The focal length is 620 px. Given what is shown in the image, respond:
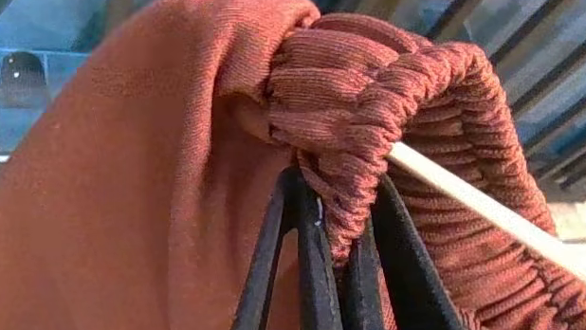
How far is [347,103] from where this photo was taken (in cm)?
13.0

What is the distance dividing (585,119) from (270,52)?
125.9 cm

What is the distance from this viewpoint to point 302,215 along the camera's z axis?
4.86 inches

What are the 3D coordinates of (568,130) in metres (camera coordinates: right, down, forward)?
(0.556, -0.070, 1.279)

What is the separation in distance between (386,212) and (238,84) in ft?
0.148

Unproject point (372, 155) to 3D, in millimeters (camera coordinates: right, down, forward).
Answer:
(15, -2, 124)

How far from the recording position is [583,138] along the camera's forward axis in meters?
1.312

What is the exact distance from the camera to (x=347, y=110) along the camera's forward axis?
0.428 feet

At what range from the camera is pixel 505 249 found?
0.524 ft

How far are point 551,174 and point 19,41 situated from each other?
1.120 m

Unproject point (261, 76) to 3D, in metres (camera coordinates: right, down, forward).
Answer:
(-0.008, -0.020, 0.141)

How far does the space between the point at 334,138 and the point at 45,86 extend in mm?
713

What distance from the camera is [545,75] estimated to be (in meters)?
1.041

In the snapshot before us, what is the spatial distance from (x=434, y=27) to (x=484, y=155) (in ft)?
2.332

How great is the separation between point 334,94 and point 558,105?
3.754ft

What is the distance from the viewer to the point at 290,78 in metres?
0.139

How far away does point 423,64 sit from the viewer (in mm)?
130

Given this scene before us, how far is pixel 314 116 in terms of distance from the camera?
0.442ft
